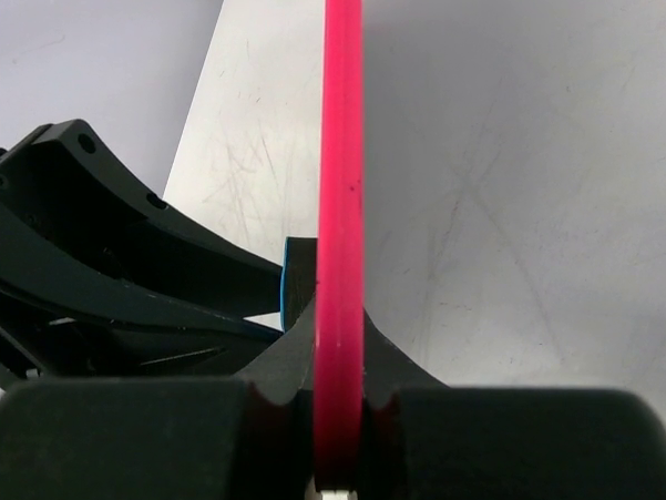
depth of point [19, 193] -> 0.142 m
Point [482, 125] vs point [55, 319], which is nearer the lens? -> point [55, 319]
I need to know which is nearer the camera, point [393, 354] or point [464, 179]. -> point [393, 354]
Camera-to-point [53, 298] range? -> 0.124 m
Compute the depth of point [621, 91] in camera coordinates. -> 0.206 m
